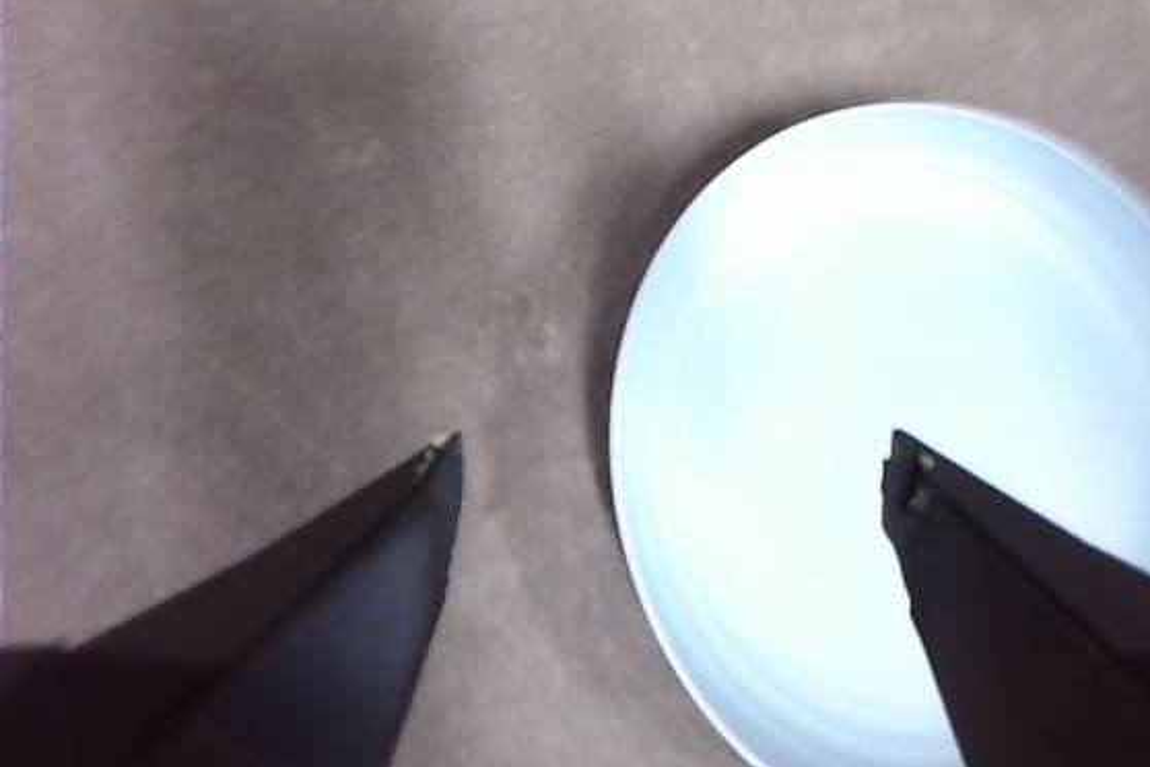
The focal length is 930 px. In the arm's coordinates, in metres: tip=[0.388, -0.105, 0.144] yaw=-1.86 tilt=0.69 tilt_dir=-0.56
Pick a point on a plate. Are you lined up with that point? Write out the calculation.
Plate: at (936, 273)
Going straight down, the gripper lands at: (572, 514)
Gap right in the picture ≈ 0.112 m
Gap up in the picture ≈ 0.073 m
Picture right, in the arm's axes = (cos(yaw), sin(yaw)) = (cos(-1.86), sin(-1.86)) = (-0.285, -0.958)
Picture up, in the arm's axes = (-sin(yaw), cos(yaw)) = (0.958, -0.285)
Move = gap right × picture right + gap up × picture up = 0.112 × (-0.285, -0.958) + 0.073 × (0.958, -0.285) = (0.038, -0.128) m
Goal = tip + move = (0.388, -0.105) + (0.038, -0.128) = (0.426, -0.233) m
Distance to move = √(0.038² + (-0.128)²) = 0.134 m
Lined up (within 0.02 m)? 0.134 ≥ 0.02, so no
